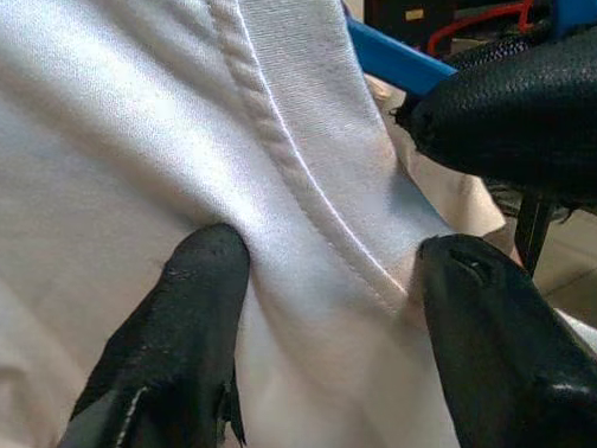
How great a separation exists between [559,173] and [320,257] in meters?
0.049

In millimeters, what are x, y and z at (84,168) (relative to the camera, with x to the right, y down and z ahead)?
(-45, -12, 100)

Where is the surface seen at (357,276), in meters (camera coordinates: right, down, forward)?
(0.013, 0.012, 0.106)

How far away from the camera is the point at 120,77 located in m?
0.088

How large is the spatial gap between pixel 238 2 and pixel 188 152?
0.096 ft

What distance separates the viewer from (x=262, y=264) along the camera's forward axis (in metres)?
0.099

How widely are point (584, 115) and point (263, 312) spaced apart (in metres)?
0.073

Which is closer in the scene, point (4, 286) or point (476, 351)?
point (476, 351)

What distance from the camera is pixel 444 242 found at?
0.288 ft

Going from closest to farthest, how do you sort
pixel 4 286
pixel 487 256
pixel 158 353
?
pixel 158 353, pixel 487 256, pixel 4 286

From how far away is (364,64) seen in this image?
99 millimetres

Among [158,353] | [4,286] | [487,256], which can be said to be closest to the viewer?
[158,353]

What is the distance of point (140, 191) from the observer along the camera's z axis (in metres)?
0.100

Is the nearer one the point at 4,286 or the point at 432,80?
the point at 432,80

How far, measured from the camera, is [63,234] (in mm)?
113

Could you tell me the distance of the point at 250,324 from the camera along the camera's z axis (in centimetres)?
10.6

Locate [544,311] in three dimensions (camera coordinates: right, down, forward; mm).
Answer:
(36, 13, 71)

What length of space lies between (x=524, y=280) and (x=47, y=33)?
0.092m

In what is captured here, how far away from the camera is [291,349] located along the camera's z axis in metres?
0.110

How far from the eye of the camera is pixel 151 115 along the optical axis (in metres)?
0.091

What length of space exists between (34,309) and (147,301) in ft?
0.286

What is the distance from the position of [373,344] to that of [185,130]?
0.062m

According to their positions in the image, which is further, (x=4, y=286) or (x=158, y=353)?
(x=4, y=286)
